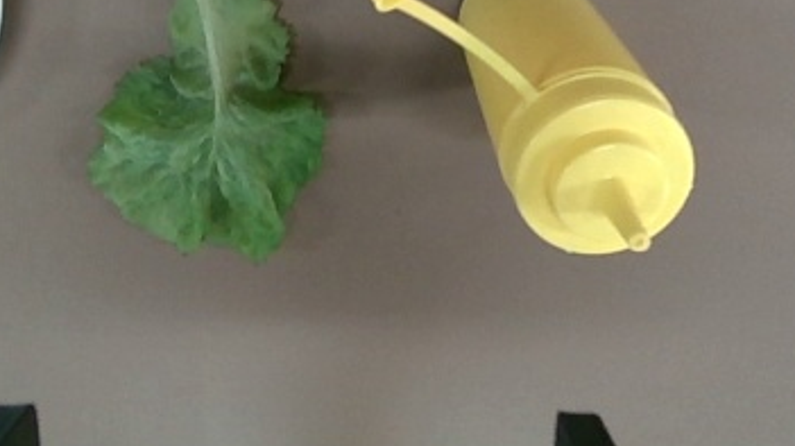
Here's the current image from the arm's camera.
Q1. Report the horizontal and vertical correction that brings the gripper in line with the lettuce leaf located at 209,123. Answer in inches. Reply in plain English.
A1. The lateral and vertical move bringing the gripper in line with the lettuce leaf located at 209,123 is 2.5 in to the left and 0.8 in up.

